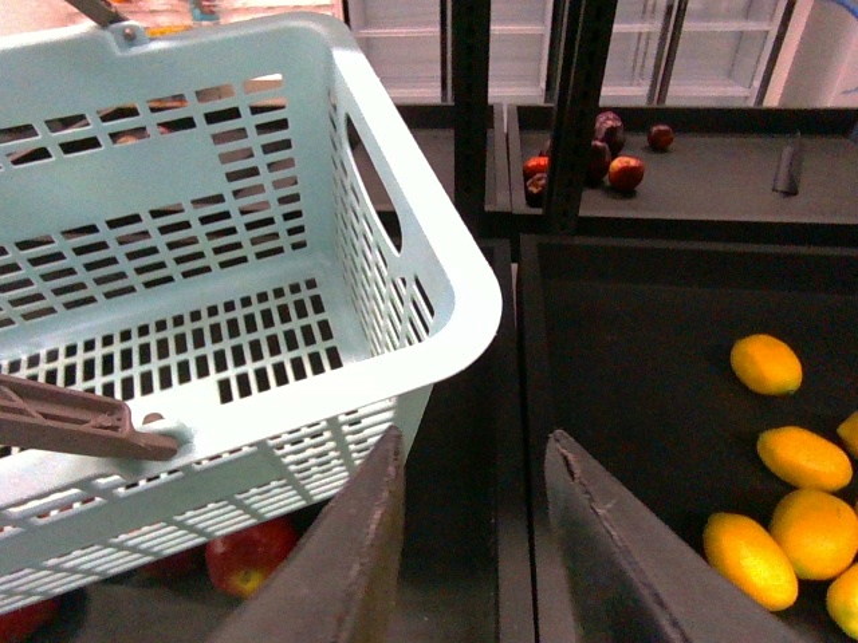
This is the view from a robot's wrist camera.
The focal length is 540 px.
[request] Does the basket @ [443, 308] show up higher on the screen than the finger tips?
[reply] yes
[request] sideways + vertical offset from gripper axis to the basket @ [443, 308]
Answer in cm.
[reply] 0.3 cm left, 3.4 cm down
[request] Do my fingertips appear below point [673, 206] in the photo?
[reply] yes
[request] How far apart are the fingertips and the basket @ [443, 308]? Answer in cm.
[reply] about 12.3 cm
